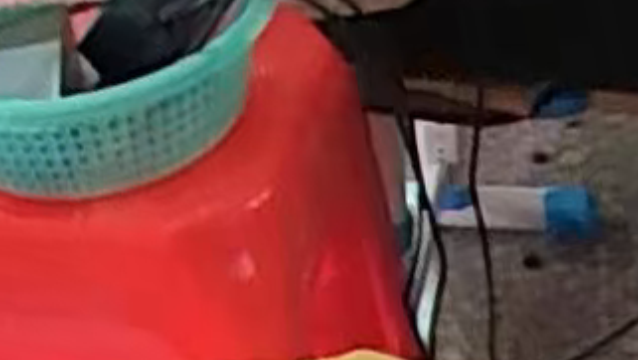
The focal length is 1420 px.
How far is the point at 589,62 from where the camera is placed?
1.024 m

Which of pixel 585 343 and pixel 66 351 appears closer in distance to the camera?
pixel 66 351

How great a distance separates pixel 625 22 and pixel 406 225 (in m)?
0.308

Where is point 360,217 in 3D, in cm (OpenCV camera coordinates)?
(3.4, 3.1, 116.8)

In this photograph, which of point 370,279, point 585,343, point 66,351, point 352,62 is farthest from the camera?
point 585,343

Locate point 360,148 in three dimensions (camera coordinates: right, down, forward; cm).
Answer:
(3.2, -2.5, 110.3)

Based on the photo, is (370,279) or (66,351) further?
(370,279)

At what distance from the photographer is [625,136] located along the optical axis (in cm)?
168.9

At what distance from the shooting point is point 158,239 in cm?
83.4

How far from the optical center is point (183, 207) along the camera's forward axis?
0.839m

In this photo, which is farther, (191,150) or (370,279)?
(370,279)

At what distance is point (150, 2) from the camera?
0.918 metres

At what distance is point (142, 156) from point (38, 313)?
124 millimetres

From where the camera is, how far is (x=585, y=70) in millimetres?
1029

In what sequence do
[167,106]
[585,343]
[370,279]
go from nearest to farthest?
[167,106] → [370,279] → [585,343]

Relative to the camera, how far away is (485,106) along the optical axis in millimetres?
1066

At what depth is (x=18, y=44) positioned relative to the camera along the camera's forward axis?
0.917 meters

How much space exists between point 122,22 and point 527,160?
0.870 metres

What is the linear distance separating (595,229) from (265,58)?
0.696m

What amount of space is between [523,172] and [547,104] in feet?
2.026

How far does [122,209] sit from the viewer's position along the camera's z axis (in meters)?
0.840

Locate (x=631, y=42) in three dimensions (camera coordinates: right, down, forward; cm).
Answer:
(22.3, -9.8, 100.7)

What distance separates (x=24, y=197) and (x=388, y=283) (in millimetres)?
445
